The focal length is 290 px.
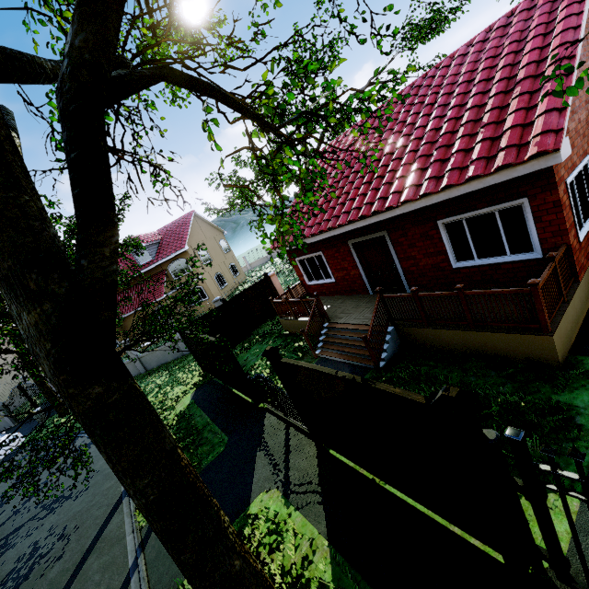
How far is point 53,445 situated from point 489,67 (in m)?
14.0

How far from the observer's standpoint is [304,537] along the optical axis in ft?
16.5

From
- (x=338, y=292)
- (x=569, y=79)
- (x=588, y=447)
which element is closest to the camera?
(x=588, y=447)

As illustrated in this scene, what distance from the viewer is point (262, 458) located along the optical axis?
7191 mm

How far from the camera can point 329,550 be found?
184 inches

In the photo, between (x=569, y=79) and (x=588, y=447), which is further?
(x=569, y=79)

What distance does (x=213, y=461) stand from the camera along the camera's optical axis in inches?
314

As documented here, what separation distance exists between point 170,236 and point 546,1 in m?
29.3

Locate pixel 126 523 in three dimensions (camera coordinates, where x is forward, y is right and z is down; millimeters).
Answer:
(7566, -4315, 5876)

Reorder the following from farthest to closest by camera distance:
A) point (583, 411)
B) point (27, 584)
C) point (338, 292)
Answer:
point (338, 292) > point (27, 584) > point (583, 411)

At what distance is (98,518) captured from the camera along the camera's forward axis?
323 inches

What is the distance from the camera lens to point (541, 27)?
6.84 m

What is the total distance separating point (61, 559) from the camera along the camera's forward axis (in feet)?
24.4

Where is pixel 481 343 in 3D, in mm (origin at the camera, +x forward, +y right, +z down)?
(6492, 4129, 1085)

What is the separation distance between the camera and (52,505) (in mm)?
9930

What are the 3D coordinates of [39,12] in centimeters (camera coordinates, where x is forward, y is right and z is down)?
(454, -393, -434)

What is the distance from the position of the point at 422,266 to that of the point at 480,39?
22.6 feet

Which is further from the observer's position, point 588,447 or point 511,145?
point 511,145

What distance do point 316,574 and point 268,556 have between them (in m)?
1.11

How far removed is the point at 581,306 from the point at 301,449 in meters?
6.86

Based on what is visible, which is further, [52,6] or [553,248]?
[553,248]

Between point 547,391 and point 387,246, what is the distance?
18.4 ft

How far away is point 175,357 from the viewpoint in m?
19.3
